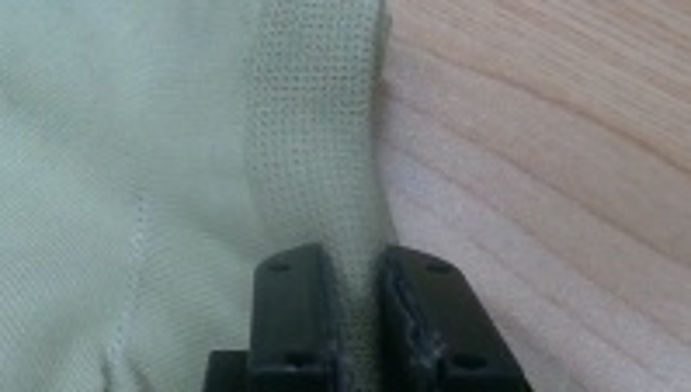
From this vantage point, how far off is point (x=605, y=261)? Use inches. I'd say 4.8 in.
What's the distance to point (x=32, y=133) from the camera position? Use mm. Depth: 117 mm.
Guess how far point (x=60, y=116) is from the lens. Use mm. It's 117 mm away.
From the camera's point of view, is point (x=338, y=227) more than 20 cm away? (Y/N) N
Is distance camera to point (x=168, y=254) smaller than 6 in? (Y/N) Y
